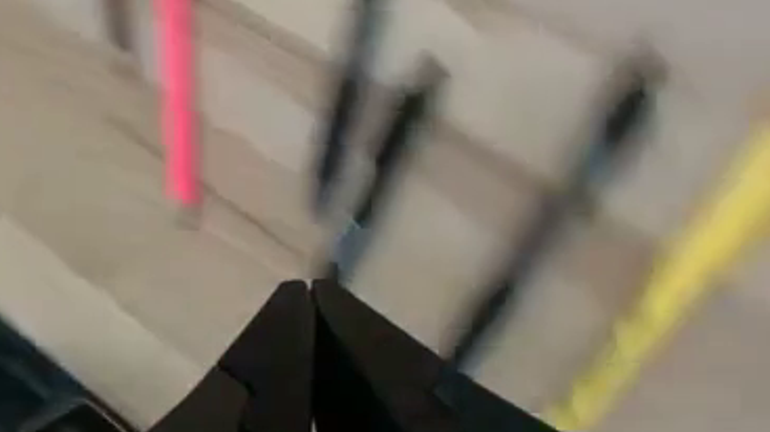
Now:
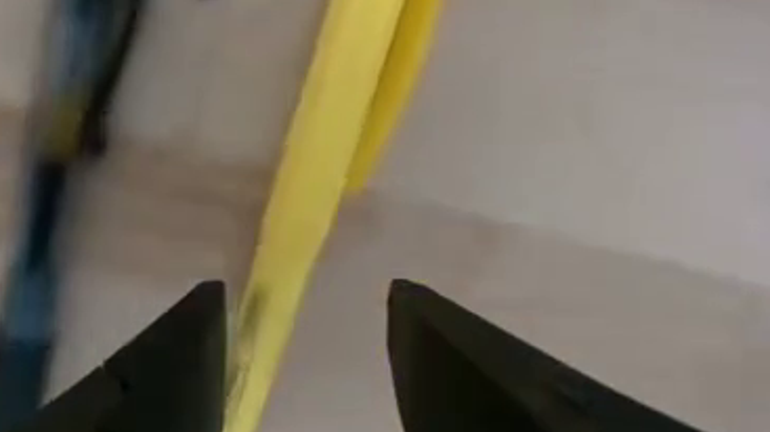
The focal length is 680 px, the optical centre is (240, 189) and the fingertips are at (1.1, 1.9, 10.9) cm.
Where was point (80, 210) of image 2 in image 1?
[560, 237]
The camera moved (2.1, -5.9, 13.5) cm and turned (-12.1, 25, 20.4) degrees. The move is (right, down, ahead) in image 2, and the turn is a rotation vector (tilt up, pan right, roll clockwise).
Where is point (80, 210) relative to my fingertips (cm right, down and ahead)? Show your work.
Same point in image 1: (560, 237)
Lens distortion: small
Corrected for the turn = (560, 237) rotated by (12.1, -25, -20.4) degrees = (222, 40)
Shift in y = 40 - 210 = -170 px
Pixels from centre = 40 - 189 = -149 px
Depth = (focal length * move down - pixels from centre * move ahead) / shift = (680 * (-5.9) - (-149) * 13.5) / (-170) = (-4012 - (-2011.5)) / (-170) = -2000.5 / (-170) = 11.8 cm
Right of the camera = (x - centre x) * depth / focal length = (80 - 240) * 11.8 / 680 = -2.8 cm
Down from the camera = (y - centre y) * depth / focal length = (210 - 189) * 11.8 / 680 = 0.4 cm
Offset = (right, down, depth) - fingertips = (-2.8, 0.4, 11.8) - (1.1, 1.9, 10.9) = (-3.9, -1.5, 0.9) cm
Between the fingers? maybe
